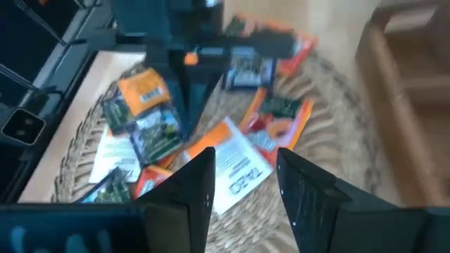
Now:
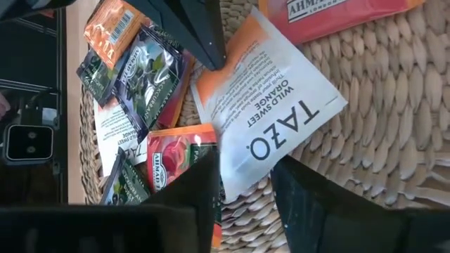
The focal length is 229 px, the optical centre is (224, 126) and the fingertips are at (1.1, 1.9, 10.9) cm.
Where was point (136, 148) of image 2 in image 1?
[129, 171]
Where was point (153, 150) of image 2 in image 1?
[147, 177]
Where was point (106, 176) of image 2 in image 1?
[92, 182]
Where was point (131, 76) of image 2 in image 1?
[148, 127]
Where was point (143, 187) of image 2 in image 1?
[128, 198]
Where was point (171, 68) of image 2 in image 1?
[179, 135]
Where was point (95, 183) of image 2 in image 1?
[70, 186]
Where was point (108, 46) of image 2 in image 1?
[137, 101]
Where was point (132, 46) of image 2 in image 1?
[154, 109]
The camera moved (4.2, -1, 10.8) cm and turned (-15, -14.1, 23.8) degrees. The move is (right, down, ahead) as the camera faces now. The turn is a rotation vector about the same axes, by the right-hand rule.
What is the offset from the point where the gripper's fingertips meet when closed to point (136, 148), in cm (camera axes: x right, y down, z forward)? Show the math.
In image 1: (129, 171)
Lens distortion: small
With the camera's turn undone = (129, 171) rotated by (15, 14.1, -23.8) degrees = (202, 131)
Disparity in x = 202 - 136 = 66 px
Pixels from centre = 202 - 224 = -22 px
Depth = (focal length * move right - pixels from centre * move ahead) / disparity = (229 * 4.2 - (-22) * 10.8) / 66 = (961.8 - (-237.6)) / 66 = 1199.4 / 66 = 18.2 cm
Right of the camera = (x - centre x) * depth / focal length = (136 - 224) * 18.2 / 229 = -7.0 cm
Down from the camera = (y - centre y) * depth / focal length = (148 - 126) * 18.2 / 229 = 1.7 cm
From the fingertips = (right, down, depth) - fingertips = (-7.0, 1.7, 18.2) - (1.1, 1.9, 10.9) = (-8.1, -0.2, 7.3) cm
Between the fingers? no
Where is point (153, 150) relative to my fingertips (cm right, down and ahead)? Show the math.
In image 1: (147, 177)
Lens distortion: small
With the camera's turn undone = (147, 177) rotated by (15, 14.1, -23.8) degrees = (219, 130)
Disparity in x = 219 - 153 = 66 px
Pixels from centre = 219 - 224 = -5 px
Depth = (focal length * move right - pixels from centre * move ahead) / disparity = (229 * 4.2 - (-5) * 10.8) / 66 = (961.8 - (-54)) / 66 = 1015.8 / 66 = 15.4 cm
Right of the camera = (x - centre x) * depth / focal length = (153 - 224) * 15.4 / 229 = -4.8 cm
Down from the camera = (y - centre y) * depth / focal length = (150 - 126) * 15.4 / 229 = 1.6 cm
From the fingertips = (right, down, depth) - fingertips = (-4.8, 1.6, 15.4) - (1.1, 1.9, 10.9) = (-5.9, -0.3, 4.5) cm
Between the fingers? no
